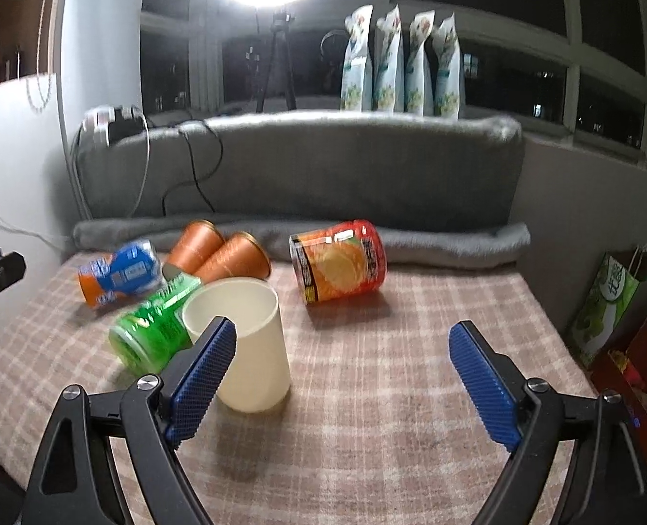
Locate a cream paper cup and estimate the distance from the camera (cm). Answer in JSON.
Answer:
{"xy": [247, 342], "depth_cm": 18.8}

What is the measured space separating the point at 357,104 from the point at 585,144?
1.245 m

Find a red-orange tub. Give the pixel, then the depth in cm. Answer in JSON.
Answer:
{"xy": [338, 263], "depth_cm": 31.6}

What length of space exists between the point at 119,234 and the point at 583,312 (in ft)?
3.220

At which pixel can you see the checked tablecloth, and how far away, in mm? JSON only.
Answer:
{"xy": [387, 420], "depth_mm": 219}

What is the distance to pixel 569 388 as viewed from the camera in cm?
20.0

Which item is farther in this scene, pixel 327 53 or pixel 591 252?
pixel 327 53

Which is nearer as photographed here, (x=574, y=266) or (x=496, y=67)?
(x=574, y=266)

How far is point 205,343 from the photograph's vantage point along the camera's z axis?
0.313 ft

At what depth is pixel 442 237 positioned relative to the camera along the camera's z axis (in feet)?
1.285

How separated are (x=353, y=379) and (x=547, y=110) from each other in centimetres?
139.4

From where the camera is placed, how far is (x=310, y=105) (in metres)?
1.049

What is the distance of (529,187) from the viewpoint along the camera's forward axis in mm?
384

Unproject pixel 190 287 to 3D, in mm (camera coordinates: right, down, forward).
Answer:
(-144, 28, 300)

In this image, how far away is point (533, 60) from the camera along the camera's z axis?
807mm

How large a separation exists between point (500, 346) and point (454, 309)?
2.97 inches

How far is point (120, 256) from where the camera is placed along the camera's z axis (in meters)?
0.341

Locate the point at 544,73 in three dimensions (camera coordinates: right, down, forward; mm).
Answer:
(953, -806, 824)

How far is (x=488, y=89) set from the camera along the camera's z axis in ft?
3.059

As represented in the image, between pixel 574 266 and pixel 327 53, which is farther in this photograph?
pixel 327 53
